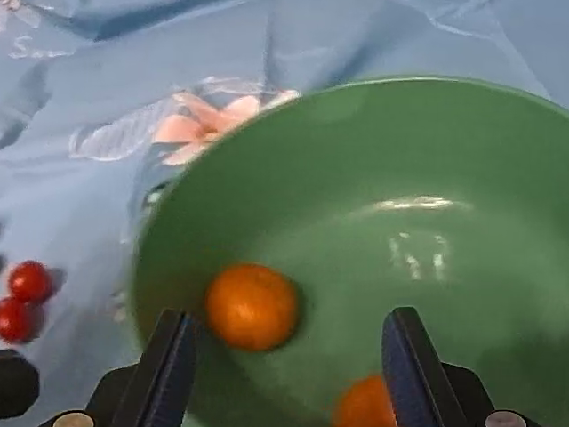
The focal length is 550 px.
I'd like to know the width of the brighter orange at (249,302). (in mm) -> 43mm
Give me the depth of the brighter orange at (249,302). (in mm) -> 241mm
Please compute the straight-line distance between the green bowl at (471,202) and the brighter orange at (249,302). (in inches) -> 4.9in
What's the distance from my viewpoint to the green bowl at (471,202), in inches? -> 10.8in
